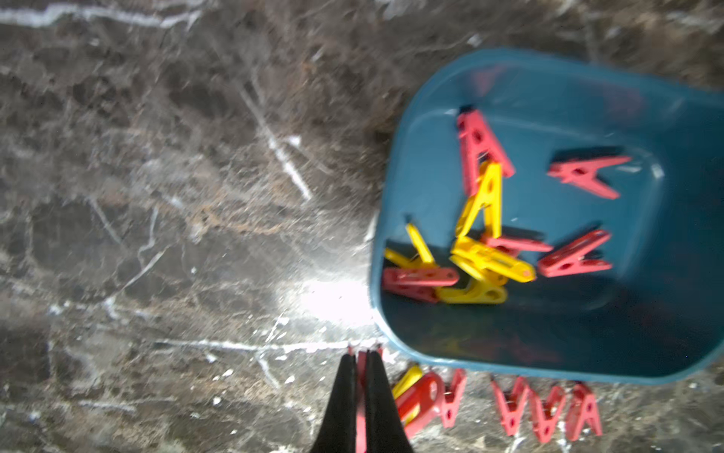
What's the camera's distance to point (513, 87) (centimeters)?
Close to 15 cm.
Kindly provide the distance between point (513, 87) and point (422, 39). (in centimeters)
Estimated: 7 cm.
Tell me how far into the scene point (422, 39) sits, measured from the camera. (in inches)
About 7 in.
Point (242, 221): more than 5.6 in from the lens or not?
Yes.
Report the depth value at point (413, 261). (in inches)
8 in.
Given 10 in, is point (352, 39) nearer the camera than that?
Yes.
